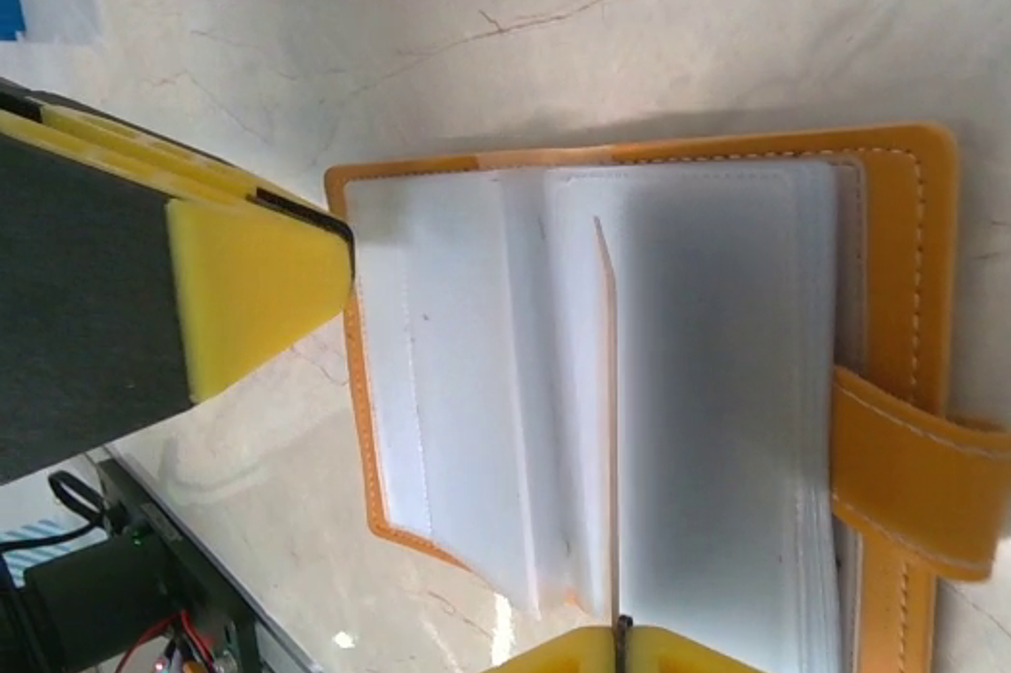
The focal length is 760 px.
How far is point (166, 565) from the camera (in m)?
0.41
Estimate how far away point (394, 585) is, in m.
0.25
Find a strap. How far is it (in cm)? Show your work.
Position in the image: (923, 483)
Edge pixels: (832, 450), (1004, 513)
Apparent size = √((1004 - 832)² + (513 - 450)²) = 183 px
Physical size ≈ 2.4 cm
Depth = focal length × physical size / apparent size = 760 × 2.4 / 183 = 10.0 cm
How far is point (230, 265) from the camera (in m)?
0.13
